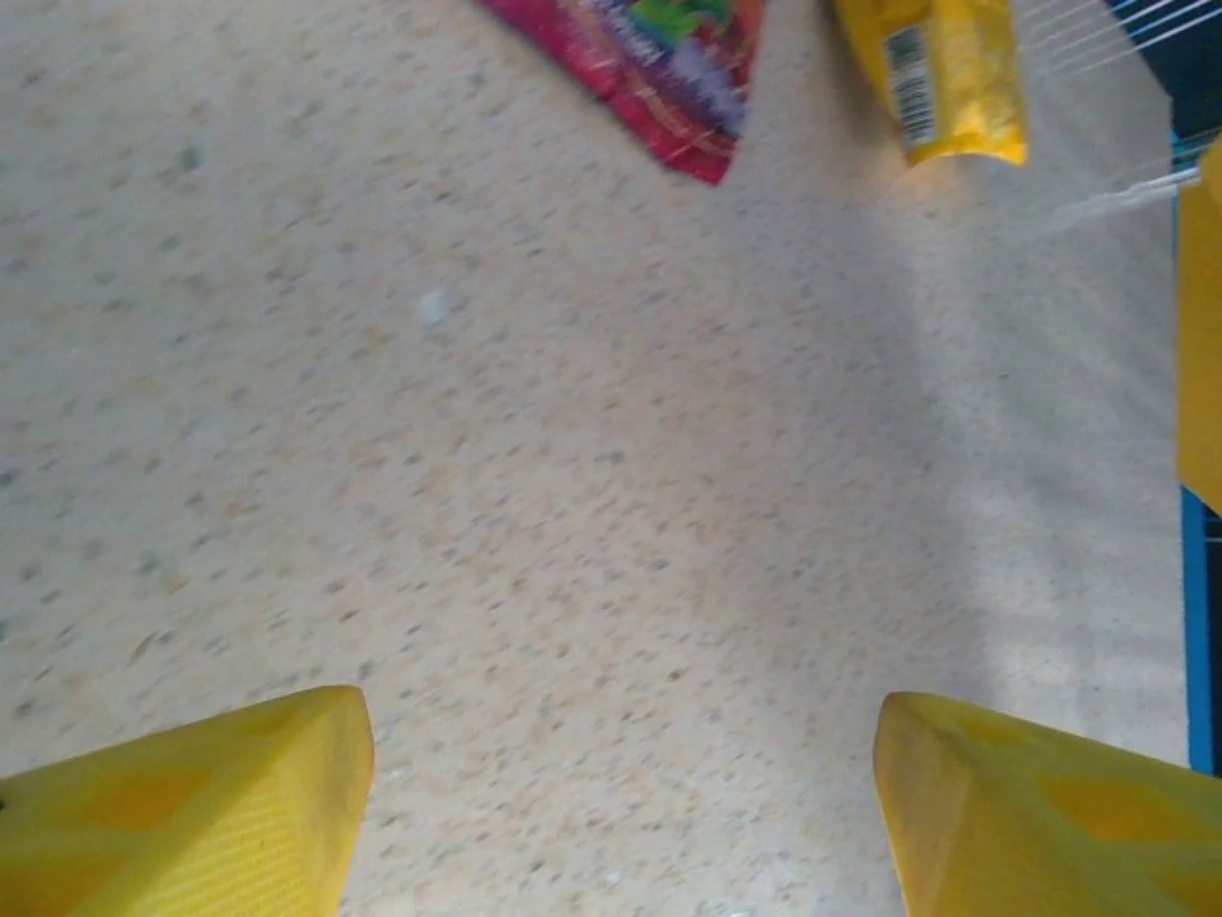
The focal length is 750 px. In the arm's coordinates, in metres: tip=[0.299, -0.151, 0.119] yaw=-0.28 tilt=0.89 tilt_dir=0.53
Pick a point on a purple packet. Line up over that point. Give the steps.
Purple packet: at (650, 58)
Where the gripper would land: (326, 645)
Gap right in the picture: about 0.083 m
Gap up in the picture: about 0.176 m
Picture right, in the arm's axes = (cos(yaw), sin(yaw)) = (cos(-0.28), sin(-0.28)) = (0.961, -0.276)
Picture up, in the arm's axes = (-sin(yaw), cos(yaw)) = (0.276, 0.961)
Move = gap right * picture right + gap up * picture up = 0.083 * (0.961, -0.276) + 0.176 * (0.276, 0.961) = (0.128, 0.146) m
Target = tip + move = (0.299, -0.151) + (0.128, 0.146) = (0.427, -0.005) m
Distance to move = sqrt(0.128^2 + 0.146^2) = 0.194 m
Lined up before the move (within 0.02 m)? 0.194 >= 0.02, so no
